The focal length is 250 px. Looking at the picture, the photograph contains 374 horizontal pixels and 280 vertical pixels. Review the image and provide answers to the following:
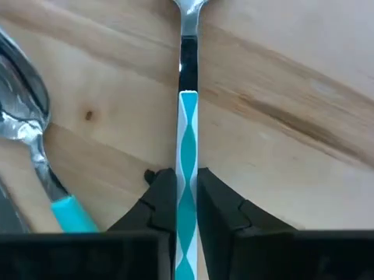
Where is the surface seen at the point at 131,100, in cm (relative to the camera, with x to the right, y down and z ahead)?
(-2.4, -1.7, 10.5)

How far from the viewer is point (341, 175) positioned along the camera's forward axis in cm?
11.7

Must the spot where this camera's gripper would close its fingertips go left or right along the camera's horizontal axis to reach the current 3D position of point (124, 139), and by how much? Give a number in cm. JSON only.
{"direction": "left", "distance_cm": 2.9}

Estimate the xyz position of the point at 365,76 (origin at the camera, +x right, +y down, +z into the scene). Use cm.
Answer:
(7.0, -2.5, 10.5)

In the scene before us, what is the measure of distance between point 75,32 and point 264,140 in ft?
0.29

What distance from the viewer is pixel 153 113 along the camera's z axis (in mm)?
106

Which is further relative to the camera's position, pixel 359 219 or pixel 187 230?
pixel 359 219

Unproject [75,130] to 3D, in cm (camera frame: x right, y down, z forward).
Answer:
(-5.0, -0.4, 10.8)

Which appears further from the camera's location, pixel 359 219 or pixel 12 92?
pixel 359 219

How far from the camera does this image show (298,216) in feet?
0.40

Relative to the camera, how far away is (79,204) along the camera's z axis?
0.12 metres

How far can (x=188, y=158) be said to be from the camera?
102 millimetres

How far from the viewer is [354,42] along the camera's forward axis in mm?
101

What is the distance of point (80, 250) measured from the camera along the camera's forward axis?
0.105 feet

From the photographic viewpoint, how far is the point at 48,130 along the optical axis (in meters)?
0.11

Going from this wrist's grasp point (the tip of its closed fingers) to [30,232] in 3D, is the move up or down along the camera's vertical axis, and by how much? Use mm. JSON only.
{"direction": "down", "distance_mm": 29}

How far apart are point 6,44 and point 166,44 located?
62mm

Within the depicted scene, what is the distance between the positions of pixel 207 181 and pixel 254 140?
0.106 ft

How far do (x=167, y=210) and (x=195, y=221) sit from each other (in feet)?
0.11

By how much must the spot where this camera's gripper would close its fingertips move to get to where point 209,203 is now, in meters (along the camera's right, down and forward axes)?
(0.006, 0.002, -0.030)

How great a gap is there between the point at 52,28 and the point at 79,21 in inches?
0.46

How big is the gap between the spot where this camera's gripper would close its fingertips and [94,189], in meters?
0.04

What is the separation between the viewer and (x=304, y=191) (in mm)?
119
